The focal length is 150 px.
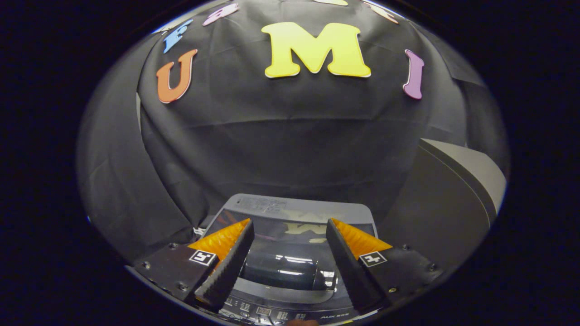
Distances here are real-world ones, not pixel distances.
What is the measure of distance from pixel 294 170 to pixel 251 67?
49.9 centimetres

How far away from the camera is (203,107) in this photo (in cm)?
47.8

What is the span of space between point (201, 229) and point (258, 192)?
64.5 cm

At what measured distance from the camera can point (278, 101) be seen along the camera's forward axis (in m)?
0.453

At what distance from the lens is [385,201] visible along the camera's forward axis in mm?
665

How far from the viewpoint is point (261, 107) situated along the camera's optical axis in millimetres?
470

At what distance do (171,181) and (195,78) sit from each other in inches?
28.32

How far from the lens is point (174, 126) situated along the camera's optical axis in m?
0.526

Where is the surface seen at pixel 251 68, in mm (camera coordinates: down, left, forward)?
(-385, 150, 384)

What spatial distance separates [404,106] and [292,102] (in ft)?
1.422

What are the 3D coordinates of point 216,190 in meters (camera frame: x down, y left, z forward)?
(0.171, 0.447, 0.743)

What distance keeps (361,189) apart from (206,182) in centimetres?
81.9

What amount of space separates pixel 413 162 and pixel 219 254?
2.510 ft

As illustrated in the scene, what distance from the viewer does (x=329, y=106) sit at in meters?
0.448

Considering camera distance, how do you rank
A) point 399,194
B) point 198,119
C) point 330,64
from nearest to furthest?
point 330,64 < point 198,119 < point 399,194

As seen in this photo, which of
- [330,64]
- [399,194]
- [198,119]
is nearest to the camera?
[330,64]

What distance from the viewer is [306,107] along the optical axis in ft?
1.502

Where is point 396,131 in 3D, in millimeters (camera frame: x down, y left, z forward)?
(-151, -407, 462)

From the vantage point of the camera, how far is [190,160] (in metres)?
0.638

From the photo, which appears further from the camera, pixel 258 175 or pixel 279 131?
pixel 258 175

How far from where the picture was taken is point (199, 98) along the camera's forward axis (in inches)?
17.79

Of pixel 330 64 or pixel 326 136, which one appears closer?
pixel 330 64

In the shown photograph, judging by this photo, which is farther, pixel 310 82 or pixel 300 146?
pixel 300 146
